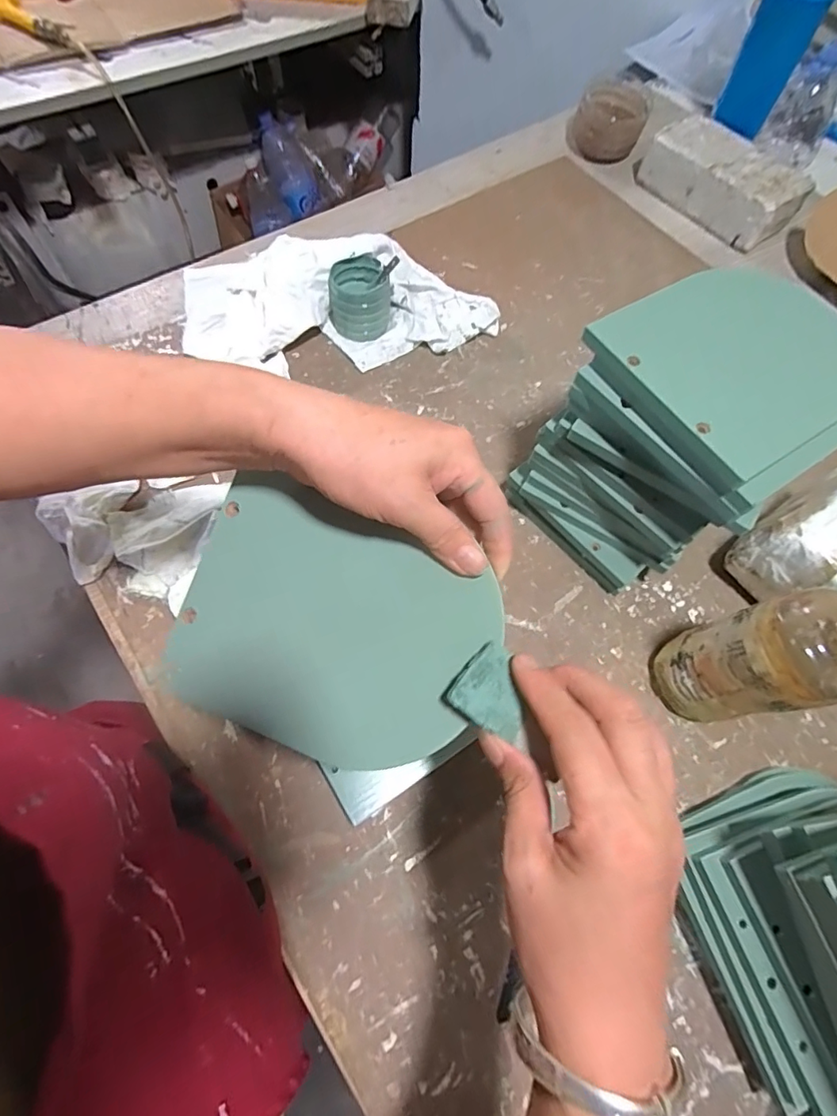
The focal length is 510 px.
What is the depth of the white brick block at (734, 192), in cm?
70.0
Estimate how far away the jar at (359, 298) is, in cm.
56.8
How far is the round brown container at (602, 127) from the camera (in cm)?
74.9
